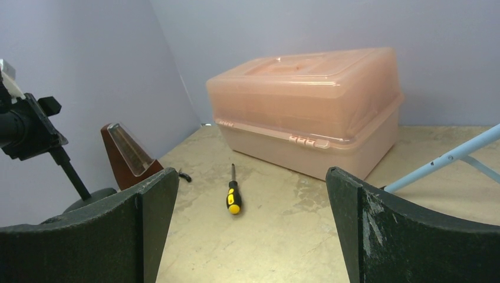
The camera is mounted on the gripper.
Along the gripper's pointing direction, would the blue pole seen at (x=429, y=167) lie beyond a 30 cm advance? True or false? false
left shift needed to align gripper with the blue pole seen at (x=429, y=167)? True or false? false
